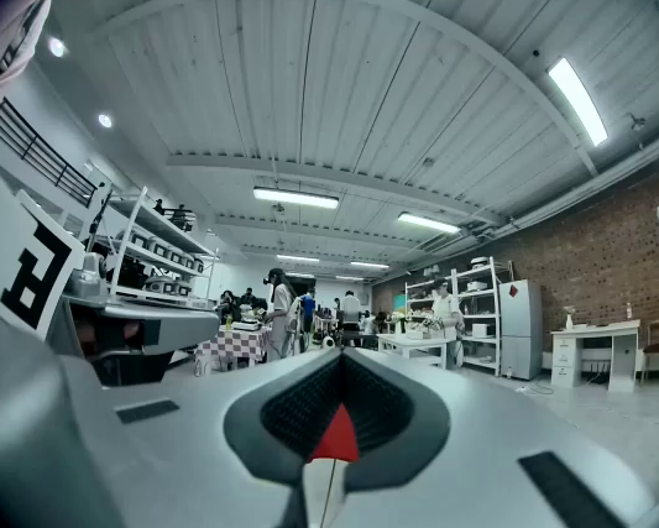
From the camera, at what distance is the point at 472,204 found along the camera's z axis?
2.69m

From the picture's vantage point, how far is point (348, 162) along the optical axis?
88.12 inches

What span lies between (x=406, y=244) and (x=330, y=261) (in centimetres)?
213.4

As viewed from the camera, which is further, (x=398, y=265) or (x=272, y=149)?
(x=398, y=265)

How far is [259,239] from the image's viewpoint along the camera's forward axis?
4954mm

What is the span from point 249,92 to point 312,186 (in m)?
1.59

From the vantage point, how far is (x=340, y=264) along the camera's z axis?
542.6 cm

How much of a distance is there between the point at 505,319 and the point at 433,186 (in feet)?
7.97

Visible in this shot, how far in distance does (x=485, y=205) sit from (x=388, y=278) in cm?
358.1

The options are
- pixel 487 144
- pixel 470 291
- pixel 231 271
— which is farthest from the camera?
pixel 231 271

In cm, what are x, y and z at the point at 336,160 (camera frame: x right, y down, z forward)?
(8.5, -134.4, 222.1)

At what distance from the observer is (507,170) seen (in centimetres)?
177.5

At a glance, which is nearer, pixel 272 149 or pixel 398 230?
pixel 272 149

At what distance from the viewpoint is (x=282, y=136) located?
6.202 ft

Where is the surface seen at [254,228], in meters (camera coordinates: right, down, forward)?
(-1.691, -0.788, 4.006)

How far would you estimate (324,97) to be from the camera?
139.3 cm

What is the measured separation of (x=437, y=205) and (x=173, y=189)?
4.62 meters

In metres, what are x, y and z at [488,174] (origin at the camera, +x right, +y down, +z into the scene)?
(2.250, -1.249, 1.965)

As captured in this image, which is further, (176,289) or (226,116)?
(176,289)

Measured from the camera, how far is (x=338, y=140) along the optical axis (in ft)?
6.24

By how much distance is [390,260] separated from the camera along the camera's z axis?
545.6cm

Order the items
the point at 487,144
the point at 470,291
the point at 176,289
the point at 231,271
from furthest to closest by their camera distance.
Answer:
the point at 231,271 > the point at 470,291 > the point at 176,289 > the point at 487,144

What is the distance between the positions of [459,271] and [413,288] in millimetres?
1438
